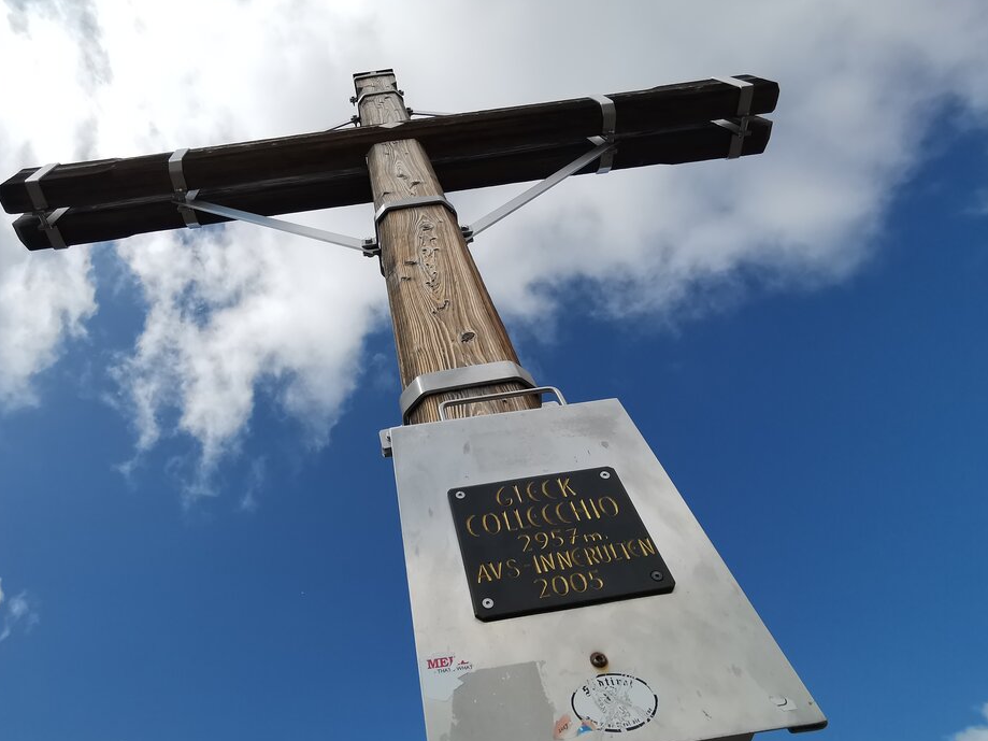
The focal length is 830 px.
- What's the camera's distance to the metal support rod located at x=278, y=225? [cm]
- Estimated at 191 cm.
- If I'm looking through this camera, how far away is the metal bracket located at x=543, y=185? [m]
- The depth is 1.96 m.
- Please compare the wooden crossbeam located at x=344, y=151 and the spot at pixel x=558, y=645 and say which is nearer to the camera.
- The spot at pixel x=558, y=645, I think.
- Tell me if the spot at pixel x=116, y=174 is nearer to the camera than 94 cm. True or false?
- false
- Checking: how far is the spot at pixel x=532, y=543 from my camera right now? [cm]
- It's about 103 cm away.
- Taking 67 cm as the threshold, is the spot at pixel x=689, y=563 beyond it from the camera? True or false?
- true
